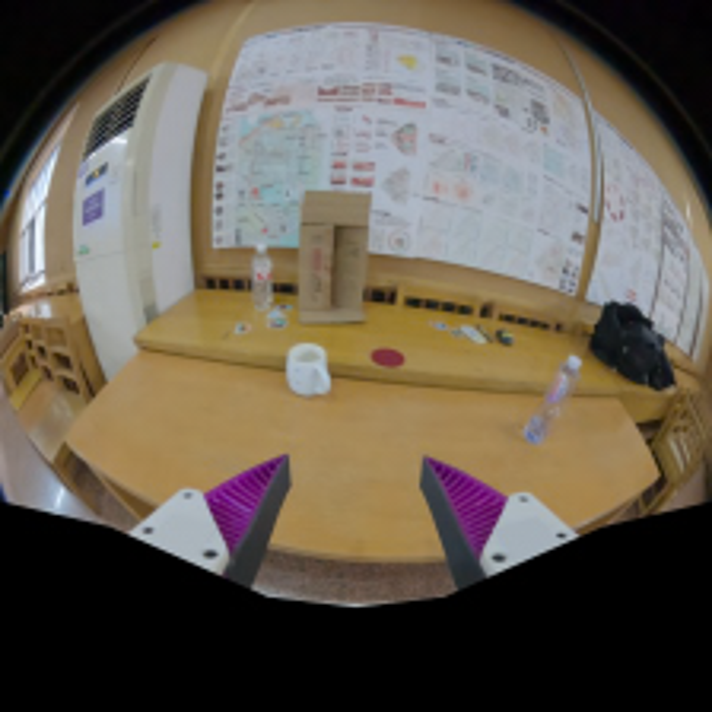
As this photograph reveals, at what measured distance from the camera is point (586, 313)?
104.1cm

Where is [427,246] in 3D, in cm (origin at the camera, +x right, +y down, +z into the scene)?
(27.0, -41.3, 97.8)

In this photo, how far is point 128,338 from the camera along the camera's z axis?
69.3 cm

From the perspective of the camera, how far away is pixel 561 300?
1.033 meters

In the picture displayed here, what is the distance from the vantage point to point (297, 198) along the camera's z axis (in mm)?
918

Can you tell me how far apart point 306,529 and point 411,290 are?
36.27 inches

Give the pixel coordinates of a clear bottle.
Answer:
(557, 395)

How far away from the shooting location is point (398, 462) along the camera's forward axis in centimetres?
50.4

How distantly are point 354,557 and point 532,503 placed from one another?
0.357 m

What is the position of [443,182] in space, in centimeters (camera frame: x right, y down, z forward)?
(32.1, -63.6, 84.8)

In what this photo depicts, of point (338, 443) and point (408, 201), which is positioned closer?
point (338, 443)

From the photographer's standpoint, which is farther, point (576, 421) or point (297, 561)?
point (297, 561)

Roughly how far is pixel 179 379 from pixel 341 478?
1.644 feet

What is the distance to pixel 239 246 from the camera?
3.349ft

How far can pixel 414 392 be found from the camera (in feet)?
2.272

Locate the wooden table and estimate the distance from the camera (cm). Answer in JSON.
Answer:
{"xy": [192, 446], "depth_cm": 46.7}

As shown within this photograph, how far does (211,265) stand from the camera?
107.5 cm

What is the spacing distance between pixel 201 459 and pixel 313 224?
70.6 centimetres

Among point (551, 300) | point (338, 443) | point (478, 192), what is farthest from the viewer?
point (551, 300)

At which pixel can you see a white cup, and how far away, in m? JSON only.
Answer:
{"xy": [309, 370], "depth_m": 0.588}
